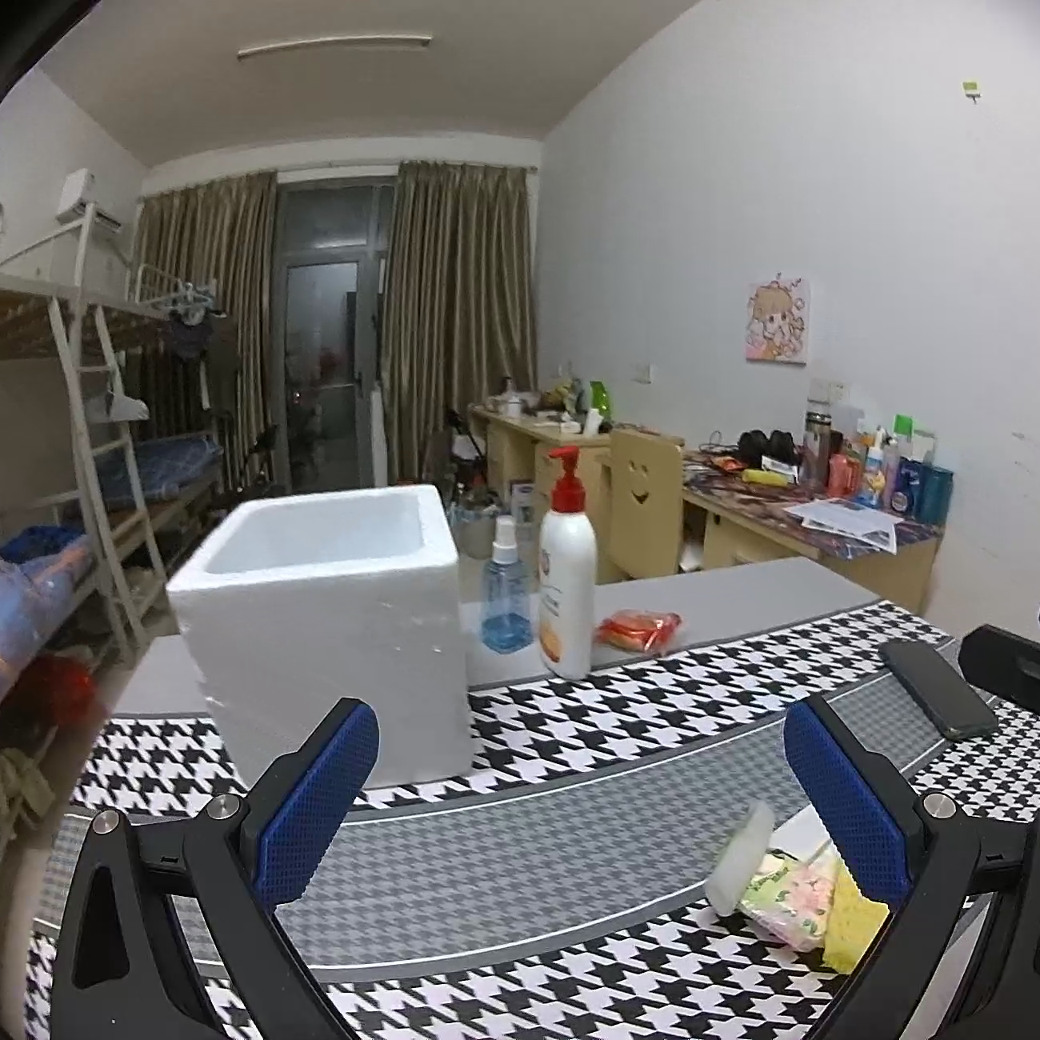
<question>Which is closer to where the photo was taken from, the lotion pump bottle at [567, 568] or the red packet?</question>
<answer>lotion pump bottle</answer>
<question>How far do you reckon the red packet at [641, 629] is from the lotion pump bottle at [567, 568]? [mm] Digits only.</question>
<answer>125</answer>
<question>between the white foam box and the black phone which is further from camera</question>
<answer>black phone</answer>
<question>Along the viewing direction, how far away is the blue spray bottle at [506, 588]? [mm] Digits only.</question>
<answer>444</answer>
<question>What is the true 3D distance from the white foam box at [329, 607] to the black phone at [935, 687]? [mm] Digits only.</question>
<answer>511</answer>
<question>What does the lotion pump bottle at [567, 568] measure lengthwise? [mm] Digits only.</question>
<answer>196</answer>
